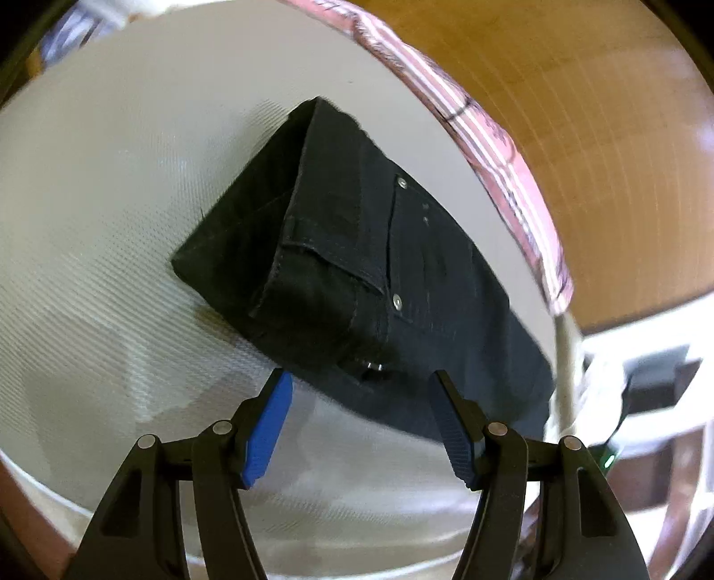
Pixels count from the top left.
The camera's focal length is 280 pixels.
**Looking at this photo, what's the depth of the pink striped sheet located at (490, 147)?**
Approximately 42.7 centimetres.

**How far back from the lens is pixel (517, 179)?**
Approximately 46.0 centimetres.

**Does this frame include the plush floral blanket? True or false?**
False.

